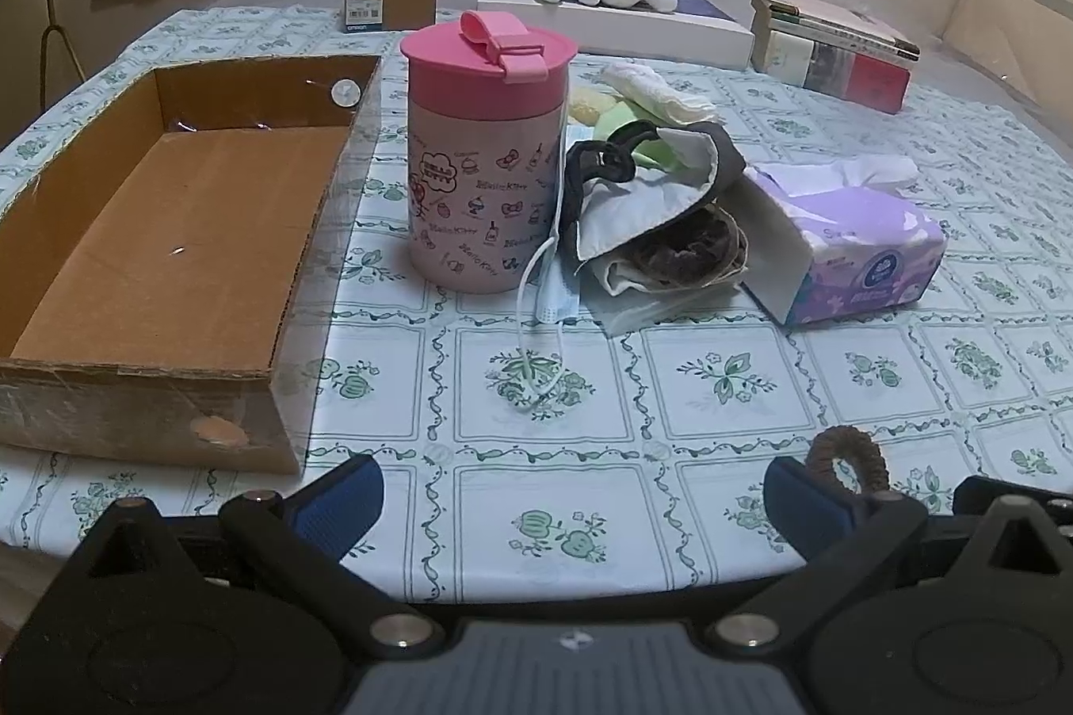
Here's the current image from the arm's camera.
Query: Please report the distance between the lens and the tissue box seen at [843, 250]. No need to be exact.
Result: I'd estimate 0.31 meters.
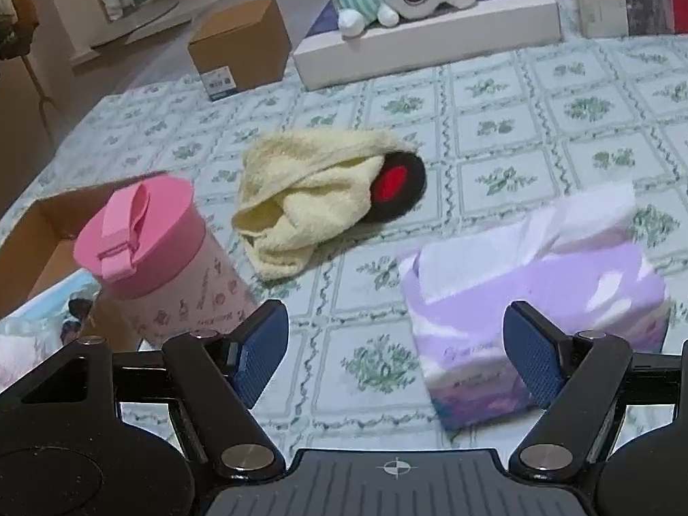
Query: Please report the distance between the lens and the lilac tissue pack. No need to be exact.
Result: I'd estimate 0.24 meters.
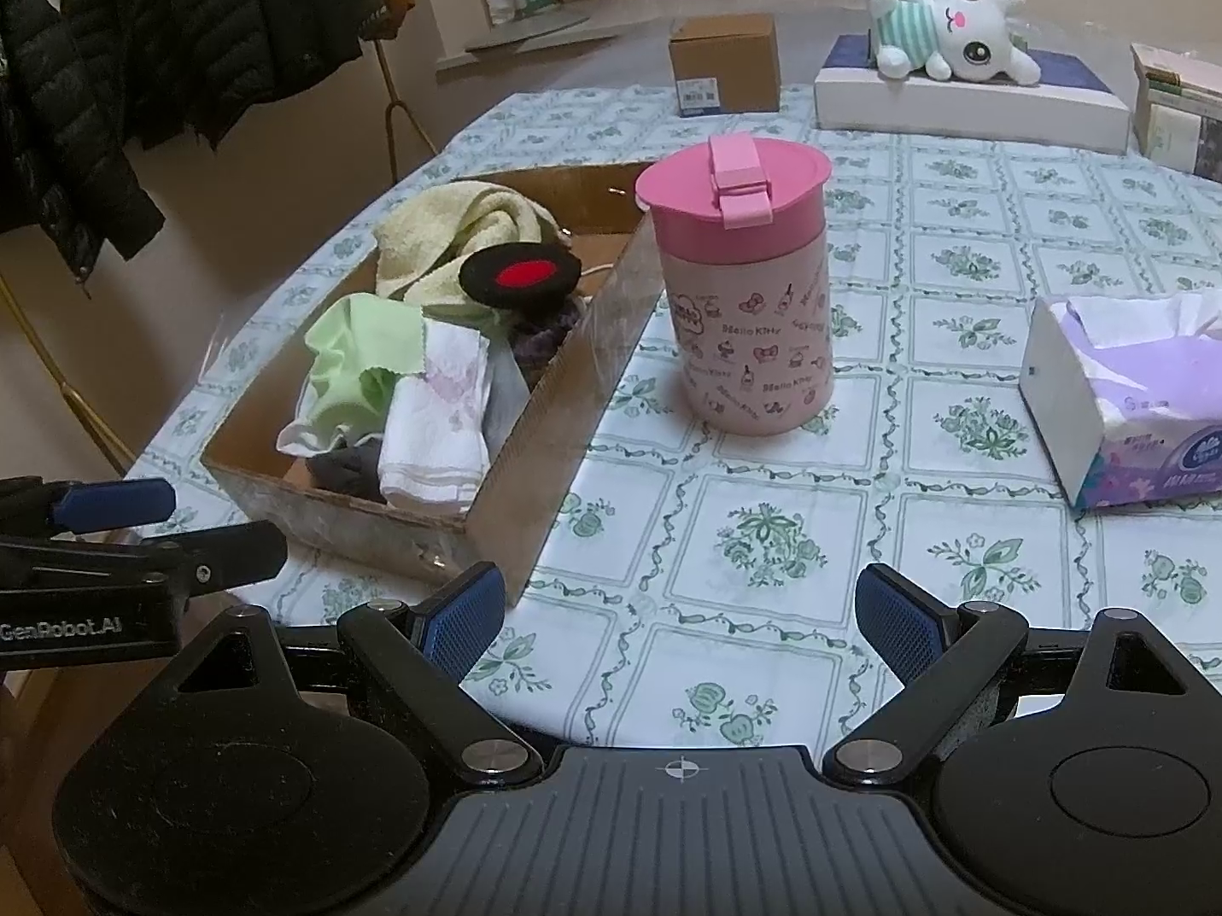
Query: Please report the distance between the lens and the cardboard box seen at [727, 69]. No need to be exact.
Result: I'd estimate 0.68 meters.
